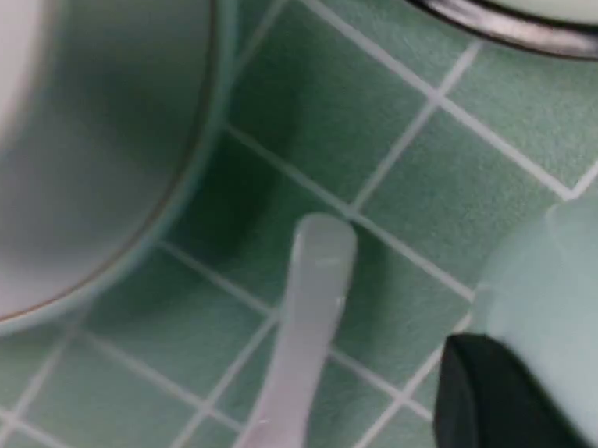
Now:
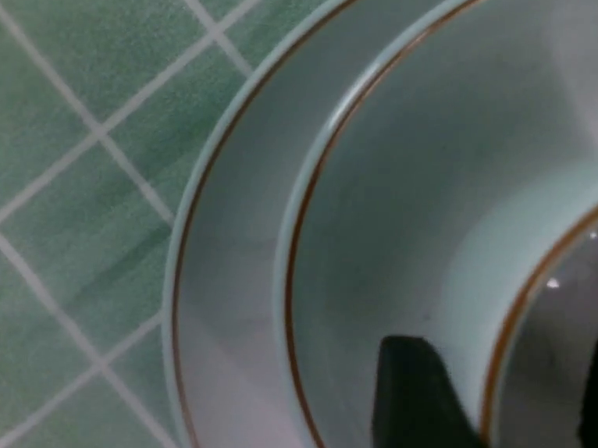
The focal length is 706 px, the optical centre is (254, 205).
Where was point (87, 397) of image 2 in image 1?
out of view
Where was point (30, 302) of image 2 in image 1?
out of view
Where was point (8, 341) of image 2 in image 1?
out of view
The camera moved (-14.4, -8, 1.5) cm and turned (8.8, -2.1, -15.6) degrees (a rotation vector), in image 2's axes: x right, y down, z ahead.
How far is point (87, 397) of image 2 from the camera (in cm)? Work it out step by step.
Same point in image 1: out of view, so can't triangulate
Estimated depth ~ 19.1 cm
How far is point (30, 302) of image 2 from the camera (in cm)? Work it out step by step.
Same point in image 1: out of view, so can't triangulate
Estimated depth ~ 18.9 cm
